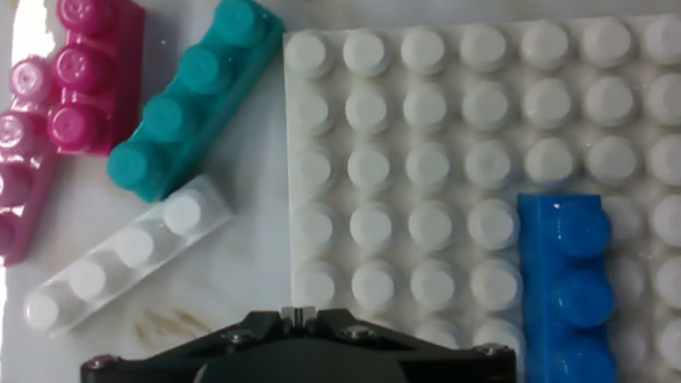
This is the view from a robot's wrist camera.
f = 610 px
Q1. Need depth of the blue brick at (564, 220) from the camera.
A1. approx. 29.1cm

Q2. Find the true width of the white four-stud plastic brick at (189, 215).
A2. approx. 2.9cm

Q3. Looking at this picture, how long is the white four-stud plastic brick at (189, 215)?
A3. approx. 12.7cm

Q4. Looking at this photo, what's the depth of the white four-stud plastic brick at (189, 215)?
A4. approx. 33.9cm

